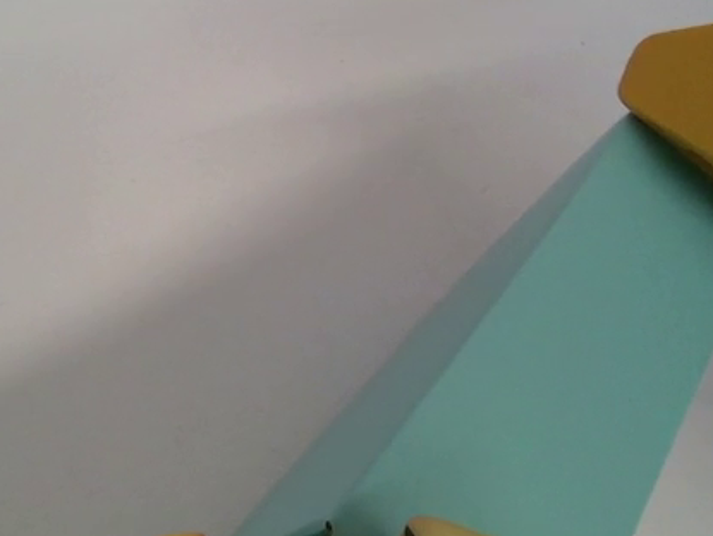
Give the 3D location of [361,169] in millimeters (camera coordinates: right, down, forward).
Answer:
(2, -39, 273)

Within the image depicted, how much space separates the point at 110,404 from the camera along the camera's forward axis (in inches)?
7.24

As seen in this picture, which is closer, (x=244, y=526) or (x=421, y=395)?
(x=421, y=395)

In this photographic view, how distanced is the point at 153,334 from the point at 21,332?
3.8cm

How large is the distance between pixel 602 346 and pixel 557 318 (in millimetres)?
11

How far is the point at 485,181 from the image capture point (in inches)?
11.81

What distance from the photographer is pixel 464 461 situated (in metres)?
0.108

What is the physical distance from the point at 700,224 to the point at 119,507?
16.4 cm

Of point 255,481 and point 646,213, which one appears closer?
point 646,213

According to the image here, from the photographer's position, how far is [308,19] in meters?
0.308

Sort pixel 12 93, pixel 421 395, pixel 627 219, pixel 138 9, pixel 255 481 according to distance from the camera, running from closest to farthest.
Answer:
pixel 421 395
pixel 627 219
pixel 255 481
pixel 12 93
pixel 138 9

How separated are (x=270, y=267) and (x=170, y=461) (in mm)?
76

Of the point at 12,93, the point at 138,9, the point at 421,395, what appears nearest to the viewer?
the point at 421,395

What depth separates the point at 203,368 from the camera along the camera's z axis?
20.1cm

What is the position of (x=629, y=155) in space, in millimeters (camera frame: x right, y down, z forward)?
(66, -27, 173)

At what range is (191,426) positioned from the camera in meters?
0.190

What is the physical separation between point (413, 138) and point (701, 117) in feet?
0.460

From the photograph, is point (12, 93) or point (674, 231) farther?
point (12, 93)

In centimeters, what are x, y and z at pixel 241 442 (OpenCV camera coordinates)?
(-3.4, 5.2, 19.4)

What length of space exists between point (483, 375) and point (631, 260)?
0.055 metres

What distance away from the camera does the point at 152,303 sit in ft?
0.673

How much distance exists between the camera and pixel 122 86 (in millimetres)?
245

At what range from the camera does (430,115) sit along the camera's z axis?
308 mm
